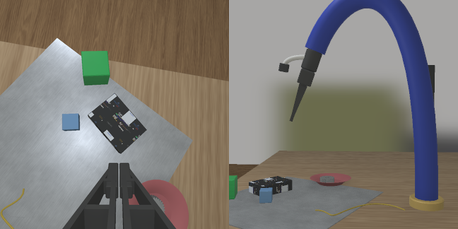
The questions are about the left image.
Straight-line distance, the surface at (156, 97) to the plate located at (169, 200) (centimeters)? 23.6cm.
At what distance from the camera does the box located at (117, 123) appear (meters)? 0.333m.
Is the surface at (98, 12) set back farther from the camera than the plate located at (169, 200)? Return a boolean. True
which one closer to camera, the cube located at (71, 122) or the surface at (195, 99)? The cube located at (71, 122).
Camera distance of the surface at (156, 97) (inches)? 15.4in.
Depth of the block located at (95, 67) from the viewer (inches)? 12.7in.
